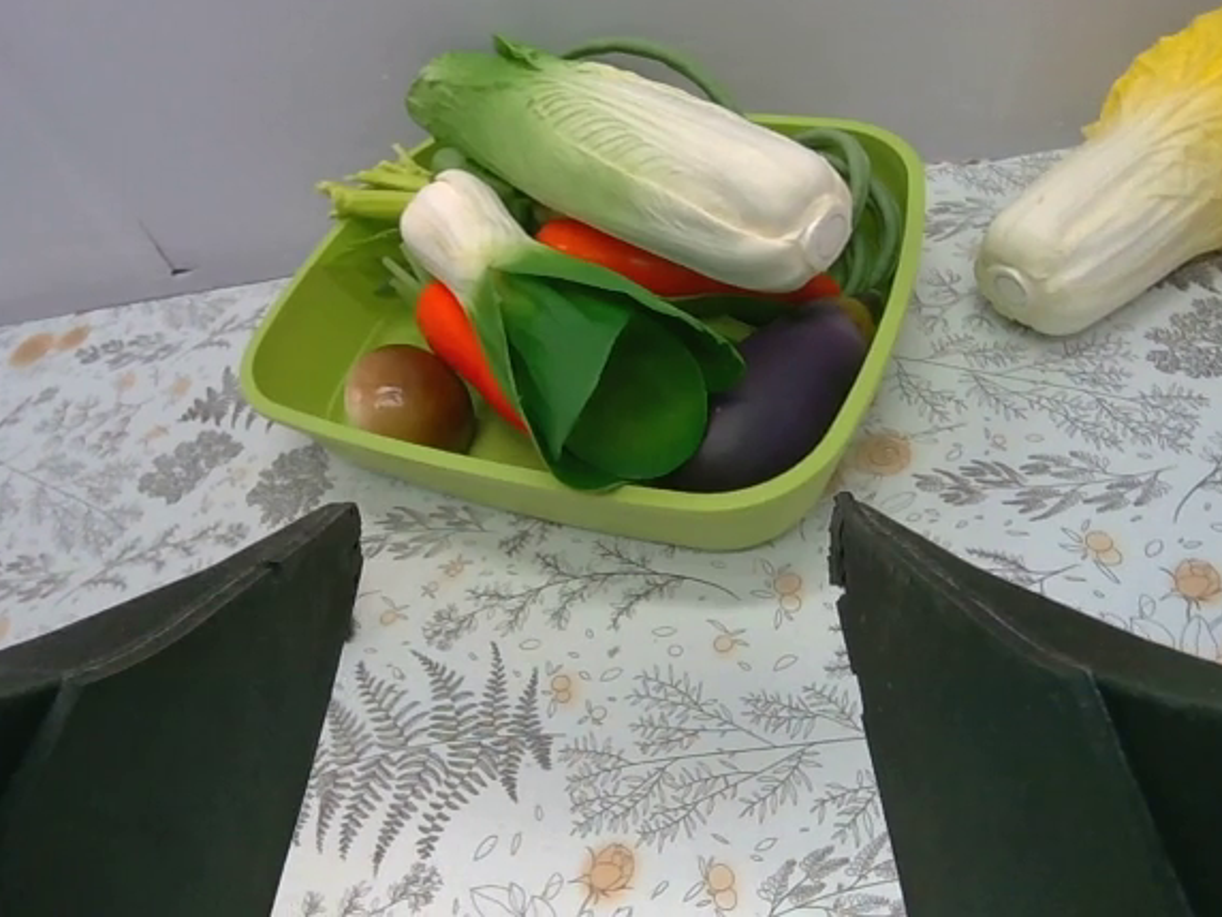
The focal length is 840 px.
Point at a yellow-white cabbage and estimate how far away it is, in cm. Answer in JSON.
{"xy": [1156, 169], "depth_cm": 40.6}
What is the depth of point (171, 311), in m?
0.683
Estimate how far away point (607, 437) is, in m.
0.347
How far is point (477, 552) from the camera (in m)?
0.454
